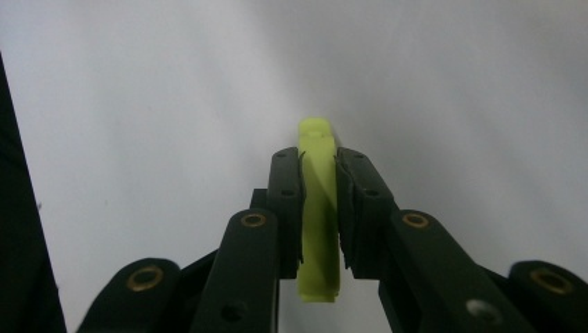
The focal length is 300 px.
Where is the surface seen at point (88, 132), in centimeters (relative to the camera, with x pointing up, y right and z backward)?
(1.6, -9.7, -14.1)

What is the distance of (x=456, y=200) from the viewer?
123 millimetres

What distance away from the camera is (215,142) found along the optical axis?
0.136 m

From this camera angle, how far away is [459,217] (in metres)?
0.121

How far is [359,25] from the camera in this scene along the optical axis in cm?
14.9

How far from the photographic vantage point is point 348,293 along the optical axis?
0.380ft

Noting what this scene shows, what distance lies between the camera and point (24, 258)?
18.0 centimetres

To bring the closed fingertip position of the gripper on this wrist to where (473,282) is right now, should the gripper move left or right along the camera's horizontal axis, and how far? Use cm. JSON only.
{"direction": "right", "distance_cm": 2.3}

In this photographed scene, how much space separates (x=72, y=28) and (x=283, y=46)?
0.114 m

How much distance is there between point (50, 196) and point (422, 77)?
6.96 inches

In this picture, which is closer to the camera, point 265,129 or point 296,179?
point 296,179

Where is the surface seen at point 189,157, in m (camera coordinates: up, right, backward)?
(0.004, -0.047, -0.135)

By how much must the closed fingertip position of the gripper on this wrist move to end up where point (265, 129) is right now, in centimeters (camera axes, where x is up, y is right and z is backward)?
(2.3, -2.1, -2.4)

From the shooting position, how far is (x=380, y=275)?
7.9 cm

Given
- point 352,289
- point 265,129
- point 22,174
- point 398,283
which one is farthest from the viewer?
point 22,174

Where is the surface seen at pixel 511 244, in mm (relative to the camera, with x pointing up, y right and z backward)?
(-31, 85, -117)

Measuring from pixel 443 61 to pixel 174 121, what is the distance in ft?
0.424

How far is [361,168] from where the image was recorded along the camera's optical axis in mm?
91

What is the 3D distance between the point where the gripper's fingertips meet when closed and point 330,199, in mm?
16

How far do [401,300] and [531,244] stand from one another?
8.6 cm

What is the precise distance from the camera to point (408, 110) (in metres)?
0.135

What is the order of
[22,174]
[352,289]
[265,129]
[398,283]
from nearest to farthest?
[398,283] → [352,289] → [265,129] → [22,174]

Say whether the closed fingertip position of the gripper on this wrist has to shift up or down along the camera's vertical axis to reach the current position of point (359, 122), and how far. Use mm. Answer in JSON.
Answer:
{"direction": "up", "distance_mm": 26}

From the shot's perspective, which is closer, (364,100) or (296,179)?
(296,179)

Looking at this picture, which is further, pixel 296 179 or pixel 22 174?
pixel 22 174

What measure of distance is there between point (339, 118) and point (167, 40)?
0.097 meters

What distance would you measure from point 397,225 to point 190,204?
0.295 ft
